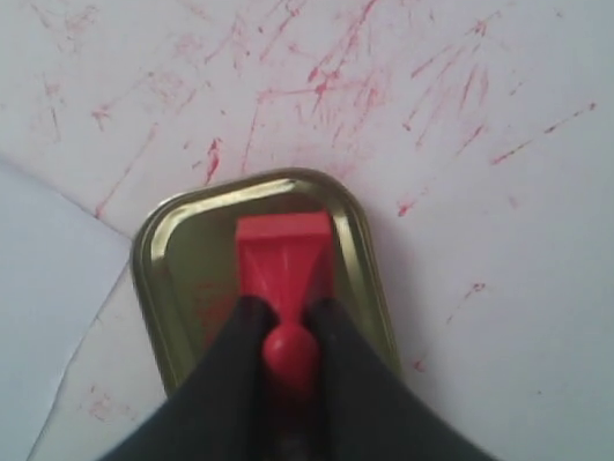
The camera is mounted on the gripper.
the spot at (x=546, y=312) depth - 21.0 cm.
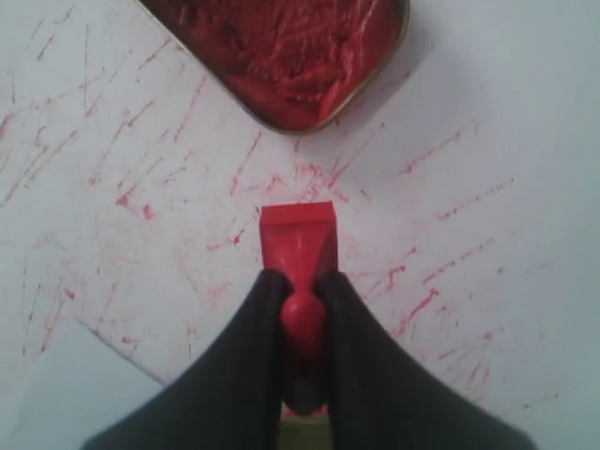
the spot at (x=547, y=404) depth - 22.7 cm.
